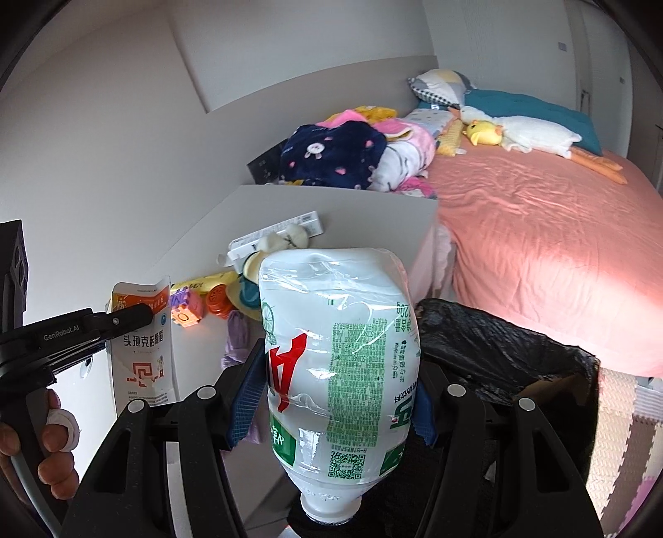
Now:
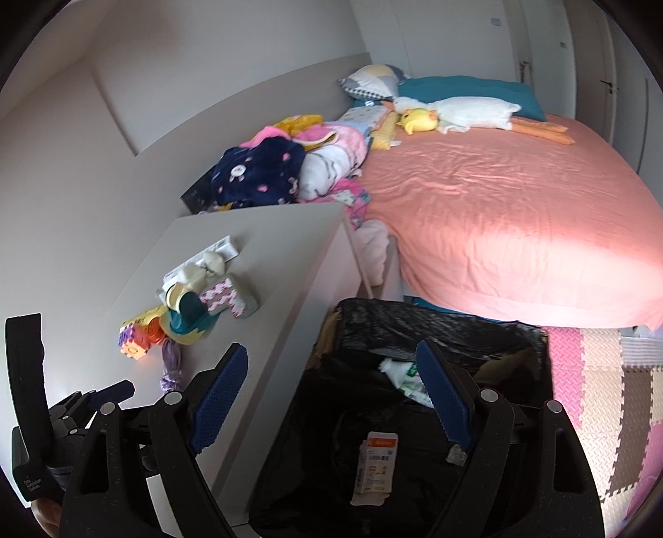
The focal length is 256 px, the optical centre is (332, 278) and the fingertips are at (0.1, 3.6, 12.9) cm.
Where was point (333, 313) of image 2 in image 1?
[415, 310]
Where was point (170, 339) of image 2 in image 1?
[238, 313]
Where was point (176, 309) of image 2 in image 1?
[253, 280]
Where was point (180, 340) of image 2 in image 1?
[251, 315]
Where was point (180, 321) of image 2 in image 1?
[257, 294]
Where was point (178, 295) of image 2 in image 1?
[258, 265]
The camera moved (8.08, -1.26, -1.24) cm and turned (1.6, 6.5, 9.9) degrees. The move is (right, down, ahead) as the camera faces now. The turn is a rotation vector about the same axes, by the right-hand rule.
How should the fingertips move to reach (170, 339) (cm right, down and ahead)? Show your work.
Match in image 1: (238, 313)
Lens distortion: too large to triangulate
Depth ~ 27.9 cm
Right of the camera ~ -21.2 cm
Down from the camera ~ 8.1 cm
Offset = (right, down, depth) - fingertips = (-21.2, 8.1, 27.9) - (0.1, 3.6, 12.9) = (-21.3, 4.5, 15.0) cm
If I closed now, would that point be between the fingertips? no
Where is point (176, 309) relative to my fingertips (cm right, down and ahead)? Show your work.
Match in image 1: (253, 280)
Lens distortion: too large to triangulate
Depth ~ 27.9 cm
Right of the camera ~ -19.8 cm
Down from the camera ~ 4.0 cm
Offset = (right, down, depth) - fingertips = (-19.8, 4.0, 27.9) - (0.1, 3.6, 12.9) = (-19.9, 0.4, 15.0) cm
If I closed now, would that point be between the fingertips? no
